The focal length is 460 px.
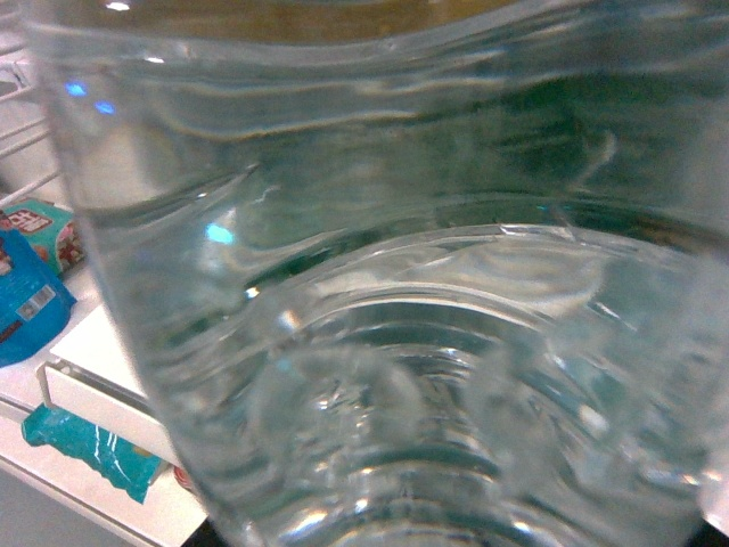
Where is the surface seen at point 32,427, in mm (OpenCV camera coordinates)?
(-384, 164, 514)

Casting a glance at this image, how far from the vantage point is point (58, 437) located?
498 millimetres

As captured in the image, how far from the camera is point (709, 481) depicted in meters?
0.21

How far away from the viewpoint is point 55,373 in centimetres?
29.1

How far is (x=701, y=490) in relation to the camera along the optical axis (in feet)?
0.68

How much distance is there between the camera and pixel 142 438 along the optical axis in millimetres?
271

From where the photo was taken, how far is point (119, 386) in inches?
10.85

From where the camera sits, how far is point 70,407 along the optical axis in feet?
0.96

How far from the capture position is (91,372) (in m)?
0.28

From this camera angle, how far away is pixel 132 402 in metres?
0.27
